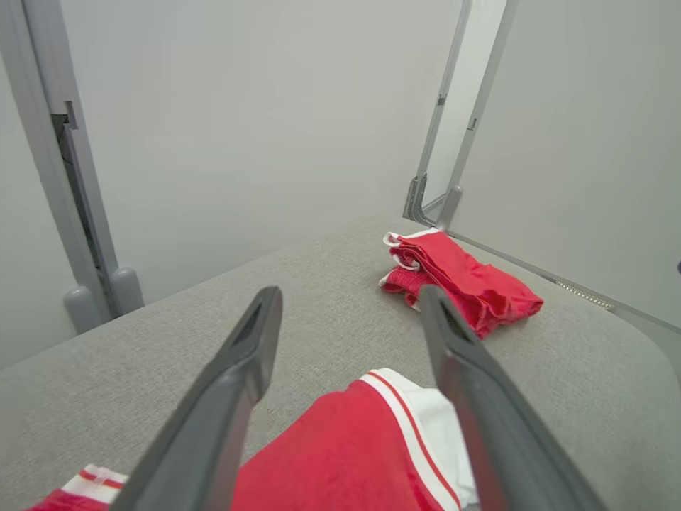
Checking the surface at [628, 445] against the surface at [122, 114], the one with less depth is the surface at [628, 445].
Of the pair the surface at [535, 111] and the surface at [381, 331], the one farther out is the surface at [535, 111].
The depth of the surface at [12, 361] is 50.0 cm.
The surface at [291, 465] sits 18.0 cm from the camera.
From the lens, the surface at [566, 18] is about 82.8 cm away.
